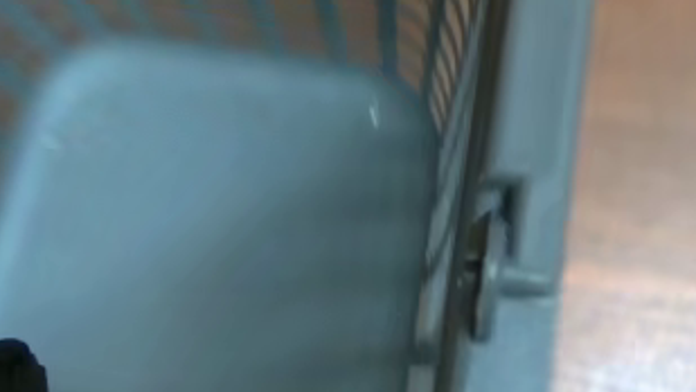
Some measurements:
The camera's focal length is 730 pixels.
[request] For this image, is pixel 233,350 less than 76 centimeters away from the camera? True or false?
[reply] true
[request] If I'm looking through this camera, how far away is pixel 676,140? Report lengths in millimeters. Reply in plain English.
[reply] The distance between the lens and pixel 676,140 is 397 millimeters.
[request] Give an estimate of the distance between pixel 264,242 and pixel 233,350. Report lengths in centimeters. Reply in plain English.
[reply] The distance of pixel 264,242 from pixel 233,350 is about 5.7 centimeters.
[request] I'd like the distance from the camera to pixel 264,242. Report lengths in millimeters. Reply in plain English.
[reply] In this image, the depth of pixel 264,242 is roughly 400 millimeters.
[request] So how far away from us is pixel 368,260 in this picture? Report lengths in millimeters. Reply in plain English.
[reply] The camera is separated from pixel 368,260 by 391 millimeters.
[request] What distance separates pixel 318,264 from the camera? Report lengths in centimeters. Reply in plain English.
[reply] In camera coordinates, pixel 318,264 has a depth of 39.4 centimeters.
